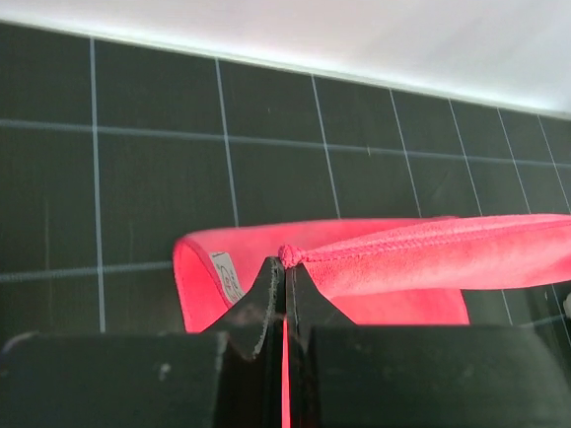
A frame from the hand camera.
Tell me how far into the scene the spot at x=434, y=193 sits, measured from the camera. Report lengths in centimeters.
It's roughly 44.4 centimeters from the lens.
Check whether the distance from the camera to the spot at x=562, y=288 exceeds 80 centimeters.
No
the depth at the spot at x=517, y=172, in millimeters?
Around 536 millimeters.
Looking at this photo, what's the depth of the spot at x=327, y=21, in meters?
It's about 0.369 meters away.
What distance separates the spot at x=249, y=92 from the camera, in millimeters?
Its depth is about 373 millimeters.
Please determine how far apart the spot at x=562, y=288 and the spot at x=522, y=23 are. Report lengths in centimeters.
Roughly 33.7 centimeters in a straight line.
